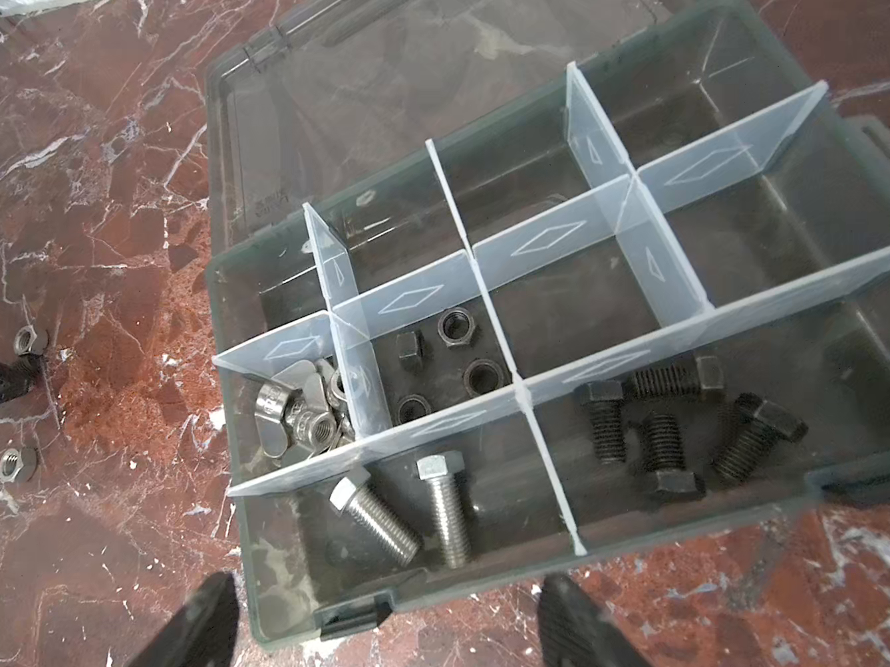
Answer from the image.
**how far ahead along the gripper direction is the smoky-grey translucent plastic organiser box @ (866, 378)
[cm] Answer in a sentence.**
The smoky-grey translucent plastic organiser box @ (866, 378) lies ahead of the gripper tips, along the gripper axis, by 9.7 centimetres.

**Could you work out how far sideways the hand must move to line up with the smoky-grey translucent plastic organiser box @ (866, 378) in cm? Answer in a sentence.**
I need to move sideways to line up with the smoky-grey translucent plastic organiser box @ (866, 378), and the move is 20.6 centimetres right.

